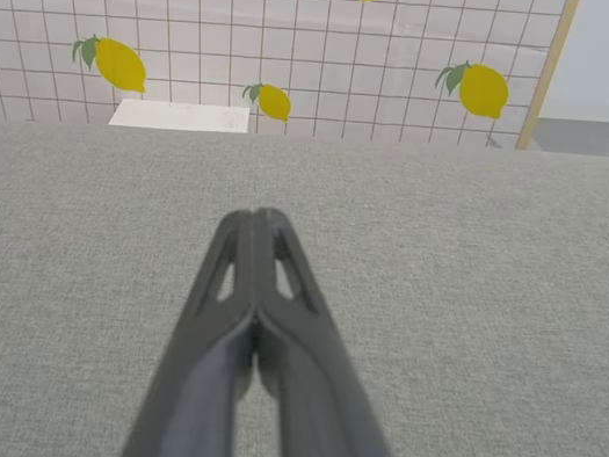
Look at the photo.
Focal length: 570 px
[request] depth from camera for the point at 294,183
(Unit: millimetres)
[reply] Roughly 370 mm.
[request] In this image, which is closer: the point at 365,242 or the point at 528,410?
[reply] The point at 528,410 is nearer the lens.
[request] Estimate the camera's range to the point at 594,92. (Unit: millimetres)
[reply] The point at 594,92 sits about 1131 mm away.
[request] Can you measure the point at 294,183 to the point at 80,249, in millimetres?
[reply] About 142 mm apart.
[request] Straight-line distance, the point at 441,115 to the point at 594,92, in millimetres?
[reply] About 382 mm.
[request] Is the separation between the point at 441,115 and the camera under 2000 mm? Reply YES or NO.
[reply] YES
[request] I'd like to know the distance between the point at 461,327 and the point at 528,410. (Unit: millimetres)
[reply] Approximately 46 mm.
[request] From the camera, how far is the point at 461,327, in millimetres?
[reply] That's 279 mm.
